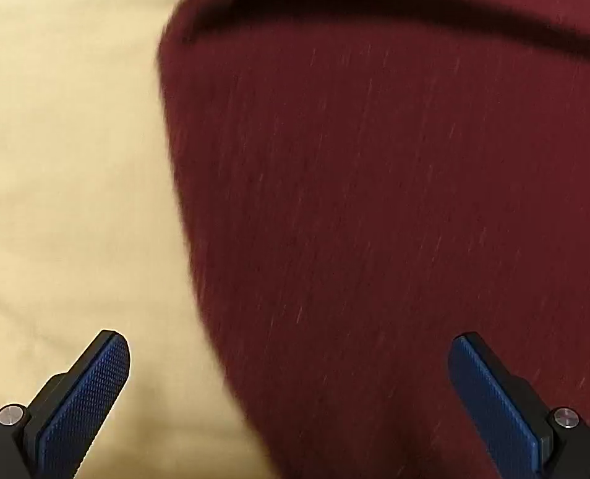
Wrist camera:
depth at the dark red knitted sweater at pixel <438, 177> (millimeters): 150
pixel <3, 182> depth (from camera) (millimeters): 147
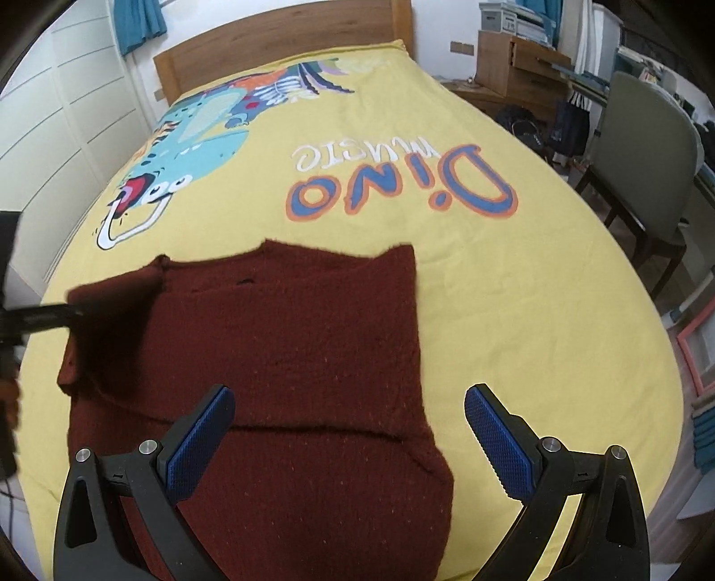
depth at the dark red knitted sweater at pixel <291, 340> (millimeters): 253
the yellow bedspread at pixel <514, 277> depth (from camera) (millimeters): 279
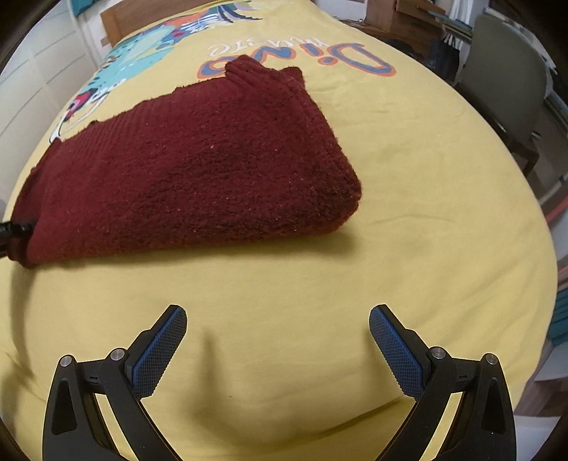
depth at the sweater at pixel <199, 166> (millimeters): 164
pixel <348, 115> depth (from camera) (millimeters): 203
